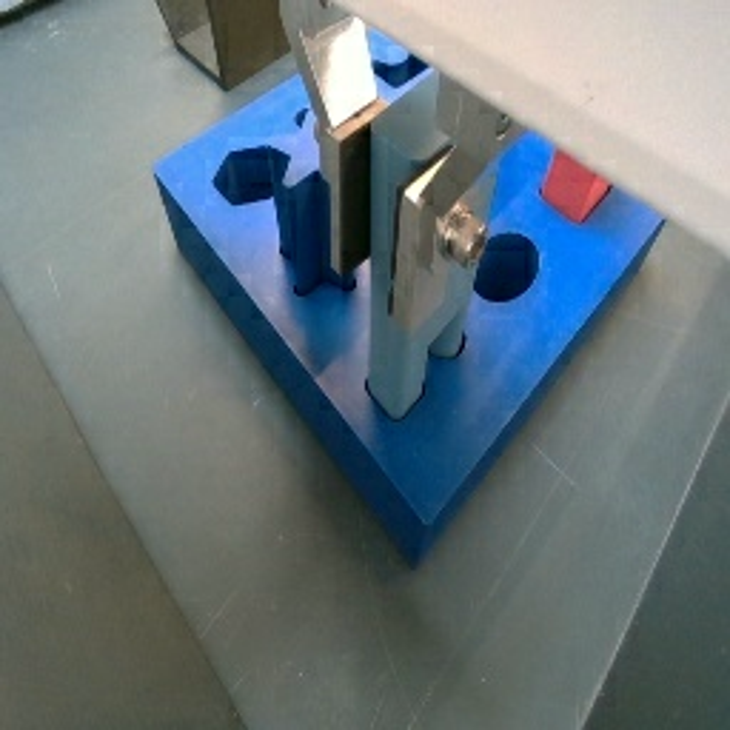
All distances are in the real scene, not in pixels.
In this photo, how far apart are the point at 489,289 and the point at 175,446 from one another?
19.7cm

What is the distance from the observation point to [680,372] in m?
0.27

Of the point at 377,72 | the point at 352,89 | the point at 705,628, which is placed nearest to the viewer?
the point at 352,89

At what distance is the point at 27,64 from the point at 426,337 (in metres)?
0.46

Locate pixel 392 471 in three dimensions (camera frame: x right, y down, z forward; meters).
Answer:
(0.015, 0.033, 0.187)

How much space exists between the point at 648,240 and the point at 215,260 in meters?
0.25

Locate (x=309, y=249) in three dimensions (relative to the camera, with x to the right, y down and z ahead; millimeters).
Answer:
(-23, -43, 217)

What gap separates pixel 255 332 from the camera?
0.822 ft

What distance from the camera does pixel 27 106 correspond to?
1.258 feet

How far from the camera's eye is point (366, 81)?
12.4cm

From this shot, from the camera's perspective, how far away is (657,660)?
183mm

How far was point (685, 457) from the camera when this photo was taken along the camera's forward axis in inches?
9.62

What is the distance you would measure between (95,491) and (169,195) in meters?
0.13

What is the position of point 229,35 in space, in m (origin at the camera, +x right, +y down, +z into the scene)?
(-0.106, -0.209, 0.371)

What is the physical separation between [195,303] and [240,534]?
124 millimetres

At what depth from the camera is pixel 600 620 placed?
0.684 feet

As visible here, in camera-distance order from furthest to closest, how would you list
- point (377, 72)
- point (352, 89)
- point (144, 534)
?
point (377, 72) > point (144, 534) > point (352, 89)

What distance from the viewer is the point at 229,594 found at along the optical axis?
213mm

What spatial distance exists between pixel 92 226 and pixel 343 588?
264 mm

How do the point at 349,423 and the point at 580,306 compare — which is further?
the point at 580,306

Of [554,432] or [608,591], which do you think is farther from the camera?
[554,432]

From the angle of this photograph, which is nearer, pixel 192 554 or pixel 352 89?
pixel 352 89

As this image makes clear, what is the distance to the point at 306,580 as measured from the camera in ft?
0.71
